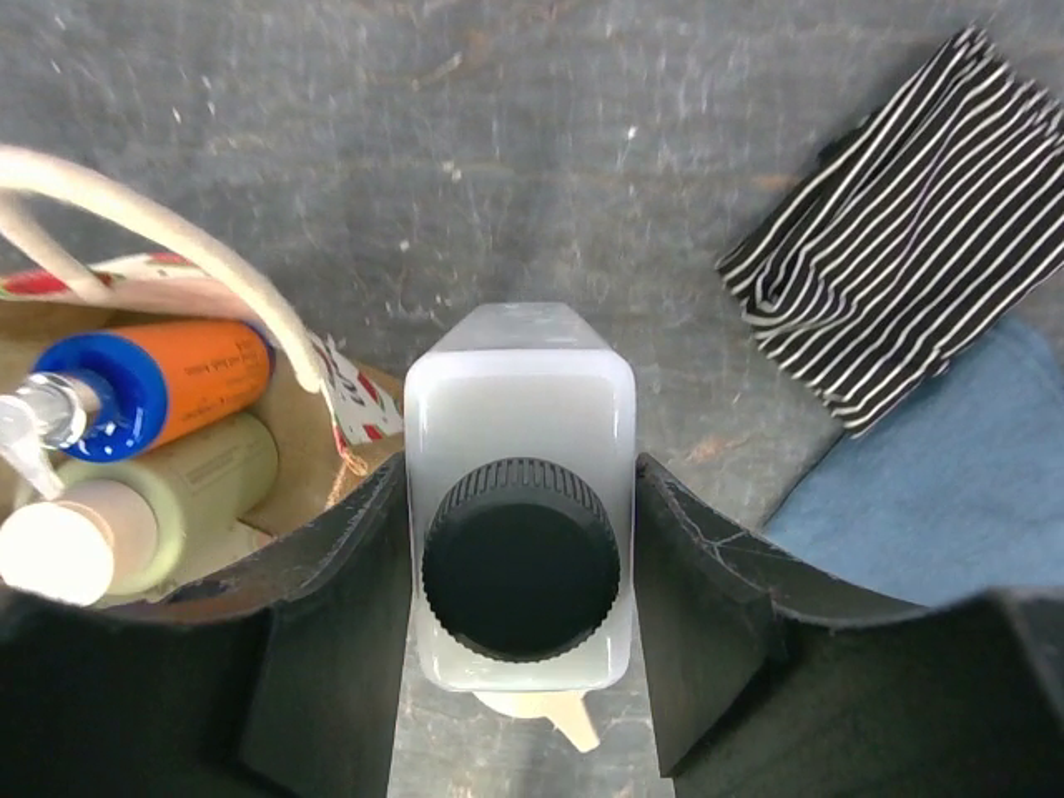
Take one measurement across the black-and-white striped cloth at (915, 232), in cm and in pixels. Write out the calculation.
True size ≈ 13.5 cm
Edges: (834, 143), (994, 319)
Size in pixels = √((994 - 834)² + (319 - 143)²) = 238 px
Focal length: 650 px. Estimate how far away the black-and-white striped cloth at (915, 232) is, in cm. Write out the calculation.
Distance from the camera = focal length · true size / size in pixels = 650 · 13.5 / 238 = 36.9 cm
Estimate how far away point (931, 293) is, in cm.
37.2
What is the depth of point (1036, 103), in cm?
36.2
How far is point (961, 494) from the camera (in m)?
0.40
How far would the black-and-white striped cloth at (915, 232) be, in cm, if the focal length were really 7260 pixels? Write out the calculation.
Distance from the camera = focal length · true size / size in pixels = 7260 · 13.5 / 238 = 411.8 cm
